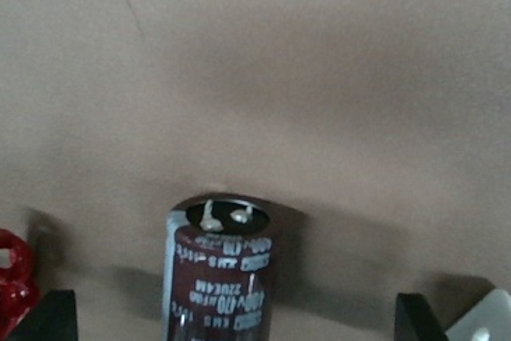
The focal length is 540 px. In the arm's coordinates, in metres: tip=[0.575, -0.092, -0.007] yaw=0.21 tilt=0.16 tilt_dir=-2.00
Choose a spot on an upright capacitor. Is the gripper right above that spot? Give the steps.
Upright capacitor: pixel (218, 294)
Where the gripper would land: (235, 322)
Gap right in the image ≈ 0.002 m
Gap up in the image ≈ 0.027 m
Image right, in the arm's axes = (cos(yaw), sin(yaw)) = (cos(0.21), sin(0.21)) = (0.978, 0.208)
Image up, in the arm's axes = (-sin(yaw), cos(yaw)) = (-0.208, 0.978)
Move = gap right × image right + gap up × image up = 0.002 × (0.978, 0.208) + 0.027 × (-0.208, 0.978) = (-0.004, 0.027) m
Target = tip + move = (0.575, -0.092) + (-0.004, 0.027) = (0.571, -0.065) m
Length of the move = √((-0.004)² + 0.027²) = 0.027 m
Lined up (within 0.02 m)? 0.027 ≥ 0.02, so no
